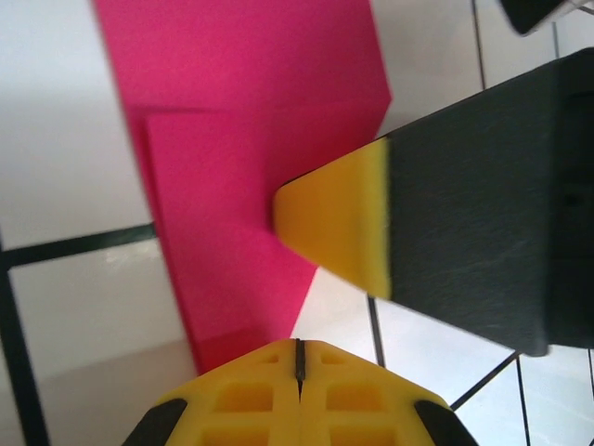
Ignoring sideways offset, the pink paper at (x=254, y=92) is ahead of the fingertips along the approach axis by 0.043 metres.
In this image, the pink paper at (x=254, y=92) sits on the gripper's left.
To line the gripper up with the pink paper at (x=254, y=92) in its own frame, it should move 0.013 metres left and 0.060 metres up.
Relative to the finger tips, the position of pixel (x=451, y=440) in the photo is lower.
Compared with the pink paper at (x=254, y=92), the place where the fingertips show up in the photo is lower.
